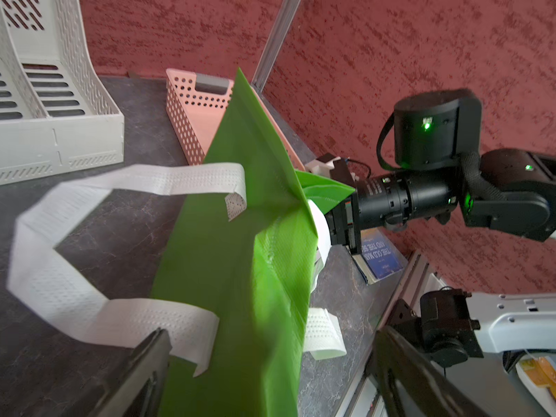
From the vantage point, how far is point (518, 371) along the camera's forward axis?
57.4 centimetres

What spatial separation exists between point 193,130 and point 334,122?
477 mm

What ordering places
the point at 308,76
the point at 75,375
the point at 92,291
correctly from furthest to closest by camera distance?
the point at 308,76, the point at 75,375, the point at 92,291

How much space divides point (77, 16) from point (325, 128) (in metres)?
0.61

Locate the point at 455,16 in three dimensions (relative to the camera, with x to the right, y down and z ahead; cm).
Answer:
(37.2, -37.7, 49.6)

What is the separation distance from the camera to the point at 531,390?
55.9cm

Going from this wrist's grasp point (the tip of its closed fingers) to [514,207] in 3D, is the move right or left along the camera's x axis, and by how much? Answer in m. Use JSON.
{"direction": "right", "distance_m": 0.208}

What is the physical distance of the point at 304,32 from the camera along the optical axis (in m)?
0.70

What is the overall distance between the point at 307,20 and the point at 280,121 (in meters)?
0.28

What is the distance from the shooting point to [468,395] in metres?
0.47

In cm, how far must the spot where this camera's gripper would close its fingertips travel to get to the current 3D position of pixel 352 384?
36.2

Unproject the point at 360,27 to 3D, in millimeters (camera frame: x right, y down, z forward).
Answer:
(214, -439, 607)

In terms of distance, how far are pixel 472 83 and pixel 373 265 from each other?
425 mm

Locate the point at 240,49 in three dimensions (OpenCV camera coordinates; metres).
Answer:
(-0.114, -0.452, 0.701)

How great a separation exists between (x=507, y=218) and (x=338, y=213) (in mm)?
147

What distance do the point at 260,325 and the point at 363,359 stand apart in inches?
15.08

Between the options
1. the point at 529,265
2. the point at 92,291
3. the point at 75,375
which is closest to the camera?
the point at 92,291

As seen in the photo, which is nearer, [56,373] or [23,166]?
[56,373]

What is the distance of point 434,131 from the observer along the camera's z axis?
222 millimetres

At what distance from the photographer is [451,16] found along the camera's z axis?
50.0cm

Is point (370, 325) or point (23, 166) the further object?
point (370, 325)

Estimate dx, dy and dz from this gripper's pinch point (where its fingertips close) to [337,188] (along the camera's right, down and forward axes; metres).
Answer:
(0.055, -0.066, 0.114)

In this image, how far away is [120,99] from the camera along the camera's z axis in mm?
463

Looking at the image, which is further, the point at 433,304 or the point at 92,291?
the point at 433,304

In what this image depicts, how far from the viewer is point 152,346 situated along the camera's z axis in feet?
0.27

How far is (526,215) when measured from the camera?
0.684ft

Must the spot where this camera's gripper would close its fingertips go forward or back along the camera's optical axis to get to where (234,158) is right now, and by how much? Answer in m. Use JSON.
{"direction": "forward", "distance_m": 0.084}
